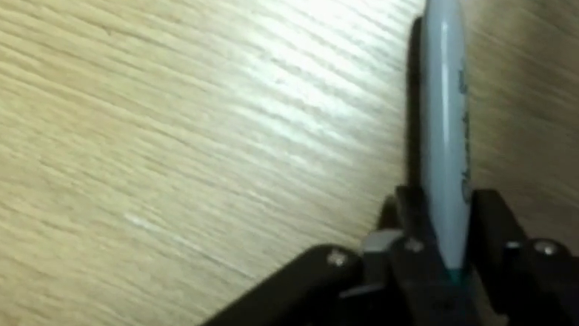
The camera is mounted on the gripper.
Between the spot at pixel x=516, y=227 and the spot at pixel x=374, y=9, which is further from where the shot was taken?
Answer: The spot at pixel x=374, y=9.
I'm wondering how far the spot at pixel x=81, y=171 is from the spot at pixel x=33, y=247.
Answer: 1.0 inches.
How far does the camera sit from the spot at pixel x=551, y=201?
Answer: 7.3 inches.
